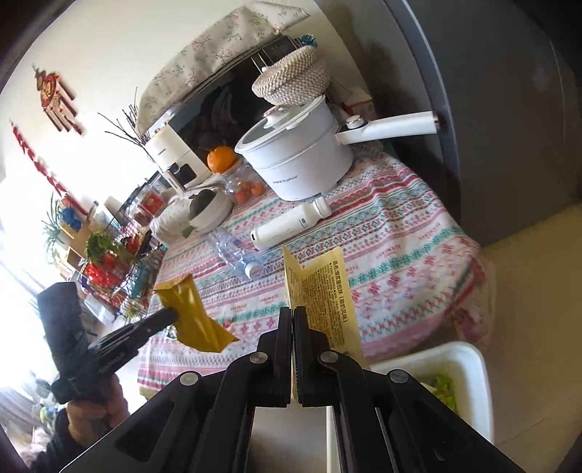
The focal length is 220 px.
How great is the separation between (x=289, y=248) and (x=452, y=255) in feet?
0.954

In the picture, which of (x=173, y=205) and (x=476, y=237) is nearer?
(x=476, y=237)

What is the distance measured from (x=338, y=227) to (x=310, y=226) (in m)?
0.055

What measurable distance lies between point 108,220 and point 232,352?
1.547 m

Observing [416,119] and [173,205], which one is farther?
[173,205]

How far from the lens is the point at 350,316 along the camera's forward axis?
5.20 inches

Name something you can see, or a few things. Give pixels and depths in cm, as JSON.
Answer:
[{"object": "white bin", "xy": [469, 368], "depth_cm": 20.8}, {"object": "cream bread bag", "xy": [323, 295], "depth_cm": 14.6}]

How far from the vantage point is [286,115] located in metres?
0.406

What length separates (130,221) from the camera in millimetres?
1040

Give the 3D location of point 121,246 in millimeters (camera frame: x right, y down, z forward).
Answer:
(-622, -32, 640)

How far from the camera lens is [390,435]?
5.2 centimetres

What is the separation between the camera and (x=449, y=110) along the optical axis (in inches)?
9.10

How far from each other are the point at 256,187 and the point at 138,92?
784 mm

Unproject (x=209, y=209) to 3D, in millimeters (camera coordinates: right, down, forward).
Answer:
(-250, -141, 633)

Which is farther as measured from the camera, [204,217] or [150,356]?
[204,217]

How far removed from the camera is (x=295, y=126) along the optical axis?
0.338 m

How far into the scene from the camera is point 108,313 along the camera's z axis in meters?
1.686

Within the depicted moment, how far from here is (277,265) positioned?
16.60 inches
